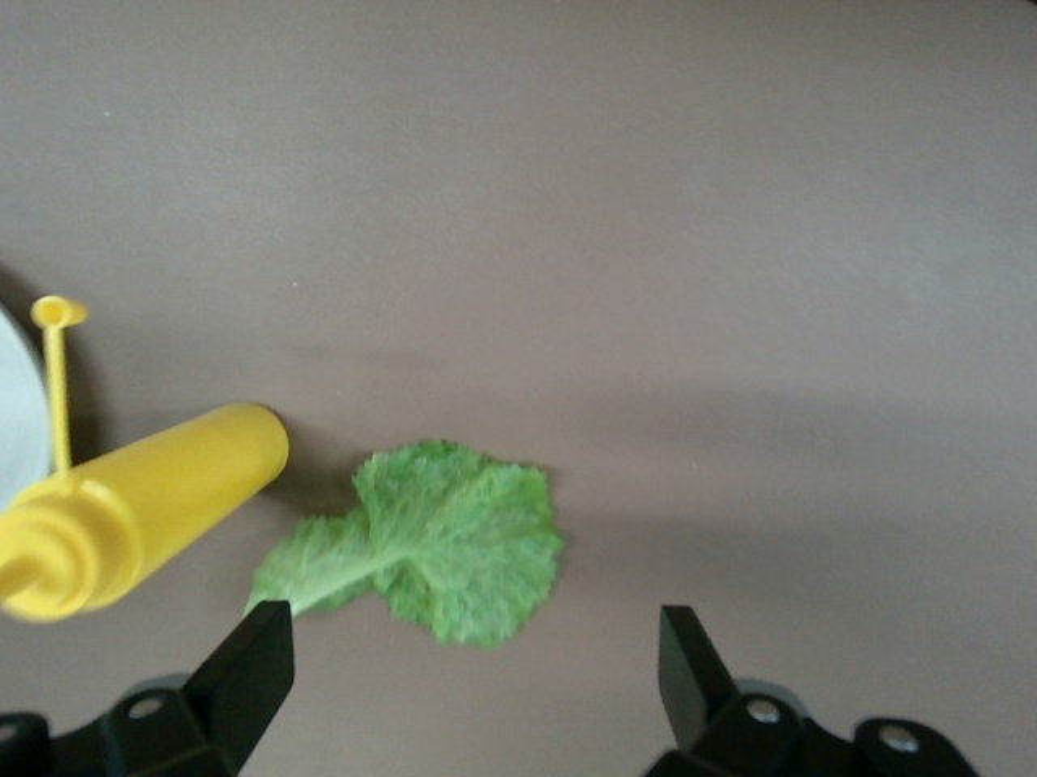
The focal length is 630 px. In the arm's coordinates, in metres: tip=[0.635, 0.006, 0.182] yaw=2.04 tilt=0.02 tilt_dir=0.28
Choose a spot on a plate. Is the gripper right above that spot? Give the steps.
Plate: at (23, 392)
Where the gripper would land: (499, 464)
Offset right in the picture ≈ -0.248 m
Offset up in the picture ≈ 0.040 m
Picture right, in the arm's axes = (cos(yaw), sin(yaw)) = (cos(2.04), sin(2.04)) = (-0.452, 0.892)
Picture up, in the arm's axes = (-sin(yaw), cos(yaw)) = (-0.892, -0.452)
Move = offset right · picture right + offset up · picture up = -0.248 · (-0.452, 0.892) + 0.040 · (-0.892, -0.452) = (0.076, -0.239) m
Goal = tip + move = (0.635, 0.006) + (0.076, -0.239) = (0.711, -0.233) m
Distance to move = √(0.076² + (-0.239)²) = 0.251 m
Lined up (within 0.02 m)? 0.251 ≥ 0.02, so no
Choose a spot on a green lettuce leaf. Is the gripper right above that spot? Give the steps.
Green lettuce leaf: at (451, 534)
Where the gripper would land: (499, 464)
Offset right in the picture ≈ -0.026 m
Offset up in the picture ≈ -0.037 m
Picture right, in the arm's axes = (cos(yaw), sin(yaw)) = (cos(2.04), sin(2.04)) = (-0.452, 0.892)
Picture up, in the arm's axes = (-sin(yaw), cos(yaw)) = (-0.892, -0.452)
Move = offset right · picture right + offset up · picture up = -0.026 · (-0.452, 0.892) + (-0.037) · (-0.892, -0.452) = (0.045, -0.006) m
Goal = tip + move = (0.635, 0.006) + (0.045, -0.006) = (0.680, 0.000) m
Distance to move = √(0.045² + (-0.006)²) = 0.045 m
Lined up (within 0.02 m)? 0.045 ≥ 0.02, so no
